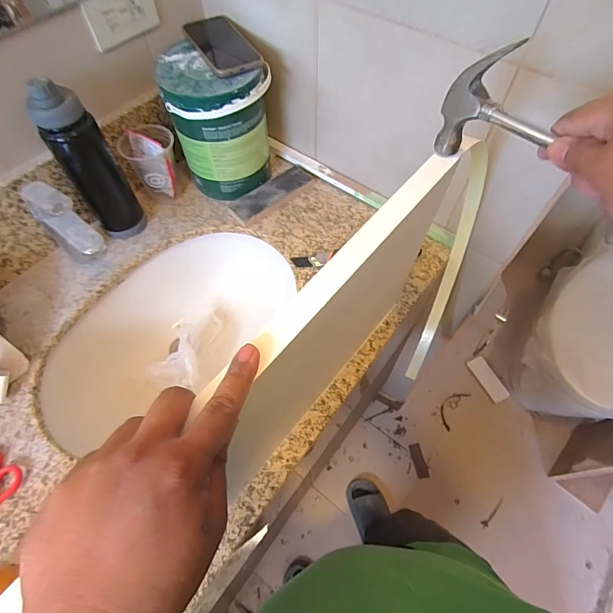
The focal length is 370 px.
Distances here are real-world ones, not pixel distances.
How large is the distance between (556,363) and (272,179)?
0.93m

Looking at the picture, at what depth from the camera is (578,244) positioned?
57.73 inches

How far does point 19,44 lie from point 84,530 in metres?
0.64

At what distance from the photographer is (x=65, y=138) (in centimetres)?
54.4

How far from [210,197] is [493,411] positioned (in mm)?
1255

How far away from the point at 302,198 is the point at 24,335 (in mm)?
543

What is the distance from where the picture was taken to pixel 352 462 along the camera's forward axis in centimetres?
132.2

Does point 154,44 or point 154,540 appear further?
point 154,44

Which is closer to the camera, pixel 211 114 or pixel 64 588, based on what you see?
pixel 64 588

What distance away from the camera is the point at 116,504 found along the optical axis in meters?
0.18

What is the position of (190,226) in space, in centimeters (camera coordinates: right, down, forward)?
(-22.3, -15.3, 72.0)

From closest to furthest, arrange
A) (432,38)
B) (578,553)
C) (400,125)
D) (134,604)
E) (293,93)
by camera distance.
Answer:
(134,604) → (432,38) → (400,125) → (293,93) → (578,553)

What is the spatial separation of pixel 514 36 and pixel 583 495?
4.659 ft

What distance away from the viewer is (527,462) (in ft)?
4.33

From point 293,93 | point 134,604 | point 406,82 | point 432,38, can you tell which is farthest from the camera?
point 293,93

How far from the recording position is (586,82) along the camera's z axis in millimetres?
420

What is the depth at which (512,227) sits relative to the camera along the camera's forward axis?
1.991 ft

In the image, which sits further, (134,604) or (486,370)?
(486,370)

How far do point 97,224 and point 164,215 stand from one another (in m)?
0.12

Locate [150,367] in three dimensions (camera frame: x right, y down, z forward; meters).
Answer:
(-0.314, 0.123, 0.754)

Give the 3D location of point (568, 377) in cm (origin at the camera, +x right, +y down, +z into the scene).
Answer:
(72.8, 19.7, 104.0)

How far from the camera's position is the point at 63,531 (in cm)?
18.1

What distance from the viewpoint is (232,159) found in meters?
0.68
